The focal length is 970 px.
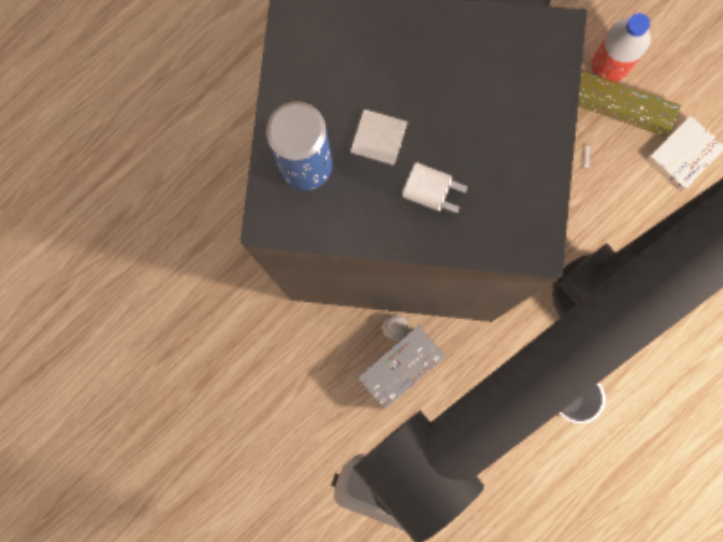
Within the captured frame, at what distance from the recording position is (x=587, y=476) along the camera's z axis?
1497 millimetres

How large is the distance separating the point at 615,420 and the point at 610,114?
1.557ft

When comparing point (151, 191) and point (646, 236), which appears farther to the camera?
point (151, 191)

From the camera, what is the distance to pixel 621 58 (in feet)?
4.781

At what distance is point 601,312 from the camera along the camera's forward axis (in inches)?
35.96

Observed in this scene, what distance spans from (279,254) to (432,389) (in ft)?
1.865

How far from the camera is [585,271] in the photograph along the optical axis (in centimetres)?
140.4

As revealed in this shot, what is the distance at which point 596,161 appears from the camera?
1.560 meters

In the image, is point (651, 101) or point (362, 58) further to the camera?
point (651, 101)

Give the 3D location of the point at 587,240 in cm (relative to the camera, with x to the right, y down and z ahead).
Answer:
(35.1, -4.7, 154.4)

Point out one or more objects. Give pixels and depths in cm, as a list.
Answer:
- charger (430, 188): 97.0 cm
- bottle (621, 47): 144.0 cm
- tile (378, 137): 99.8 cm
- can (301, 144): 86.4 cm

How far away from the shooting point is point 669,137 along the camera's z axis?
1.533 m

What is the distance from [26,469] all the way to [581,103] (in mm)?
1048

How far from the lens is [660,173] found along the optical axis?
5.093ft

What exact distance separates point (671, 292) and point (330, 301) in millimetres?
676

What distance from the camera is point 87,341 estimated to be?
5.036 ft

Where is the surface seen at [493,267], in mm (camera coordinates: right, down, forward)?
(132, -3, 983)
